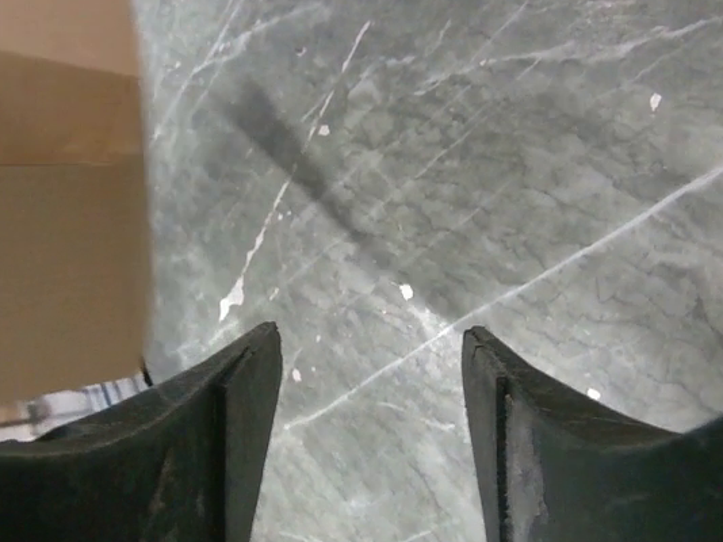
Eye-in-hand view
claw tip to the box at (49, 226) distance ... 111 millimetres
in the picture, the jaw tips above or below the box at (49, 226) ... below
